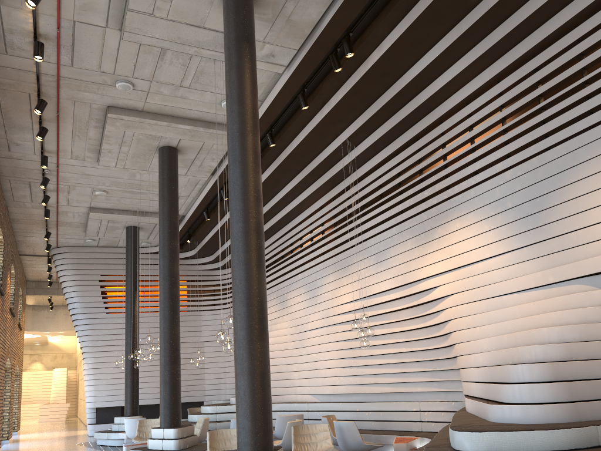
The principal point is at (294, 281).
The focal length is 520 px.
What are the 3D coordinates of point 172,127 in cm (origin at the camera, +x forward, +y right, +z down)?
(933, -219, -278)

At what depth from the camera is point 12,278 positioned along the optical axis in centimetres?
1635

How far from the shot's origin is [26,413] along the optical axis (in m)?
31.7

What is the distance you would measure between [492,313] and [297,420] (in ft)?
11.7

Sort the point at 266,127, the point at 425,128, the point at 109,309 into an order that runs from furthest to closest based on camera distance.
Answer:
the point at 109,309
the point at 266,127
the point at 425,128

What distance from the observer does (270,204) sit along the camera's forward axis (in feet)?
41.4

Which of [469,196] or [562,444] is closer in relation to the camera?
[562,444]

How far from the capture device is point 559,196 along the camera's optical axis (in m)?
6.00

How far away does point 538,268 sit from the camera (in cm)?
624

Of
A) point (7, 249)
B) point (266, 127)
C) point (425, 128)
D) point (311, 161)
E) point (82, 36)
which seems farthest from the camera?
point (7, 249)

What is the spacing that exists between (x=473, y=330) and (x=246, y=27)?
190 inches

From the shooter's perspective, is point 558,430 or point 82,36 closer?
point 558,430

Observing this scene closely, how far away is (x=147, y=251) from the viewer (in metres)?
17.6

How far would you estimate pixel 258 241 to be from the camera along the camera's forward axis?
5.58 meters

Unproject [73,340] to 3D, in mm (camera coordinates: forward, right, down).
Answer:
(35690, -15272, 4052)

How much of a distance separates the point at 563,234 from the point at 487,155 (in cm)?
179

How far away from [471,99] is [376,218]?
2.72 meters

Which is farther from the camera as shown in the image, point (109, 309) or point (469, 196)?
point (109, 309)

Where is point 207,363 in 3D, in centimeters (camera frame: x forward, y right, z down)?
(1748, -294, 276)

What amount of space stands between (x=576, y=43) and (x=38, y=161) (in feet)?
32.1

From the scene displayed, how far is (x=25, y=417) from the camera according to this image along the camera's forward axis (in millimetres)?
31302

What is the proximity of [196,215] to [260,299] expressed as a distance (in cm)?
914

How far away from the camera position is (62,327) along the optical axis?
2792cm
